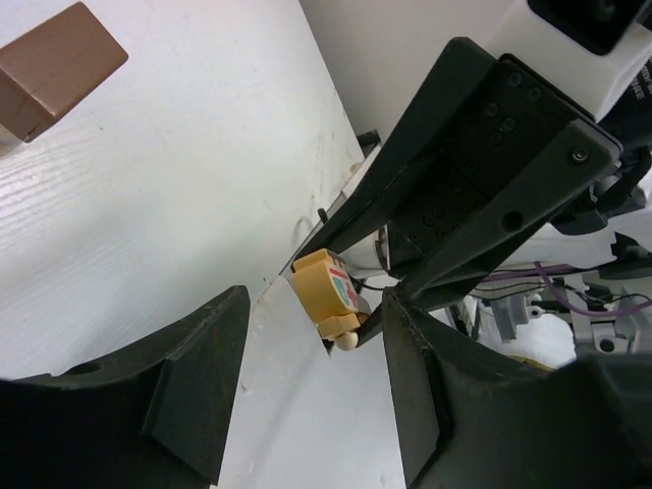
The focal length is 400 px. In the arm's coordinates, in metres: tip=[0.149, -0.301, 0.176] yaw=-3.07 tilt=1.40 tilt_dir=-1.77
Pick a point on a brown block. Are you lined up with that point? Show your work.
Brown block: at (59, 61)
Where the gripper would land if it went straight down: (312, 293)
Gap right in the picture ~ -0.077 m
Gap up in the picture ~ 0.093 m
Picture right, in the arm's axes = (cos(yaw), sin(yaw)) = (cos(-3.07), sin(-3.07)) = (-0.997, -0.072)
Picture up, in the arm's axes = (-sin(yaw), cos(yaw)) = (0.072, -0.997)
Move = gap right * picture right + gap up * picture up = -0.077 * (-0.997, -0.072) + 0.093 * (0.072, -0.997) = (0.083, -0.087) m
Goal = tip + move = (0.149, -0.301) + (0.083, -0.087) = (0.232, -0.388) m
Length of the move = sqrt(0.083**2 + (-0.087)**2) = 0.120 m
Lined up (within 0.02 m)? 0.120 >= 0.02, so no
